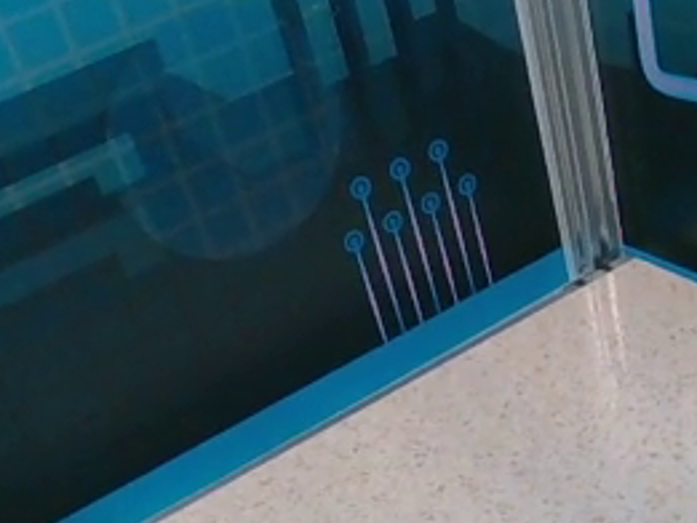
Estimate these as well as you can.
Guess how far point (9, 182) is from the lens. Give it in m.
0.70 m

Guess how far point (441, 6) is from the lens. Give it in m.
0.82 m

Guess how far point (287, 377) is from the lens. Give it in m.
0.85 m

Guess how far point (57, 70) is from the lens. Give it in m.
0.70 m

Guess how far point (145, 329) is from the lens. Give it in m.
0.78 m

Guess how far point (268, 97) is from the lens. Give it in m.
0.77 m

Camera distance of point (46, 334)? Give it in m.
0.74 m

